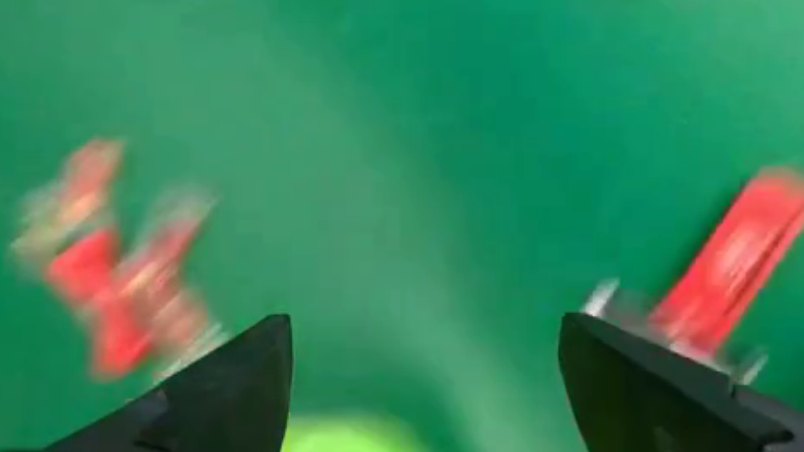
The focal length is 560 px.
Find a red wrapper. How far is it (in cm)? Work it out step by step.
Pixel: (732, 258)
Edges: (710, 236), (768, 278)
Span in pixels = sqrt((768 - 710)^2 + (278 - 236)^2) = 72 px
Physical span ≈ 3.4 cm
Distance = focal length * physical span / span in pixels = 560 * 3.4 / 72 = 26.4 cm
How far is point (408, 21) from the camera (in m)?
0.338
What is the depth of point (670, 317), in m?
0.292
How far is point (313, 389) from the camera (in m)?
0.328
